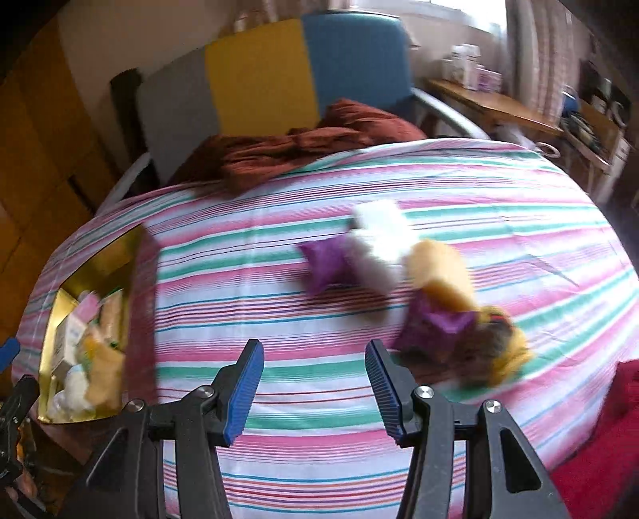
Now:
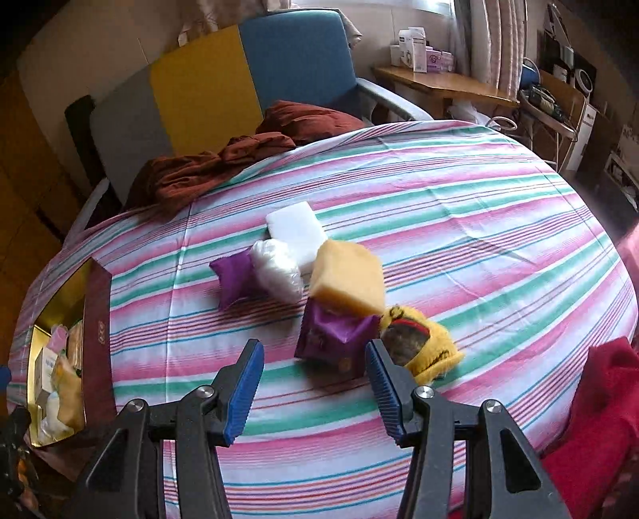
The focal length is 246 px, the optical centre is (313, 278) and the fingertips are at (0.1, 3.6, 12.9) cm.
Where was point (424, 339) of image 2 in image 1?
[512, 336]
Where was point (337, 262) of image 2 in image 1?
[442, 259]
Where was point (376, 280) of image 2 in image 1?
[469, 281]
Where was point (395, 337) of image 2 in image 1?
[495, 332]
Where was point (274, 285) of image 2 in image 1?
[372, 274]
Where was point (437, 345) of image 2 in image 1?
[517, 343]
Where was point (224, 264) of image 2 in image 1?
[314, 247]
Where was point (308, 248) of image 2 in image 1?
[401, 244]
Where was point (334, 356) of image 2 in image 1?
[432, 347]
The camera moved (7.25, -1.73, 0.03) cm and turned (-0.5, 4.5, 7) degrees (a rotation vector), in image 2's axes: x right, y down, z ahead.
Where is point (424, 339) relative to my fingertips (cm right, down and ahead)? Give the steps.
Same point in image 1: (512, 336)
Lens distortion: too large to triangulate
Depth ≈ 15.5 cm
Right of the camera ≈ 7.7 cm
Down from the camera ≈ 4.2 cm
Offset = (right, down, depth) - fingertips = (7.7, 4.2, 15.5) - (0.1, 3.6, 12.9) = (7.6, 0.6, 2.6) cm
Is that point where the fingertips would close? no
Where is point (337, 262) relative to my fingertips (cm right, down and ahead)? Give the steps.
Same point in image 1: (442, 259)
Lens distortion: too large to triangulate
Depth ≈ 20.3 cm
Right of the camera = (x - centre x) * depth / focal length = (337 - 313) * 20.3 / 246 = 2.0 cm
Down from the camera = (y - centre y) * depth / focal length = (262 - 278) * 20.3 / 246 = -1.3 cm
Offset = (right, down, depth) - fingertips = (2.0, -1.3, 20.3) - (0.1, 3.6, 12.9) = (1.9, -4.9, 7.4) cm
Is that point where the fingertips would close? no
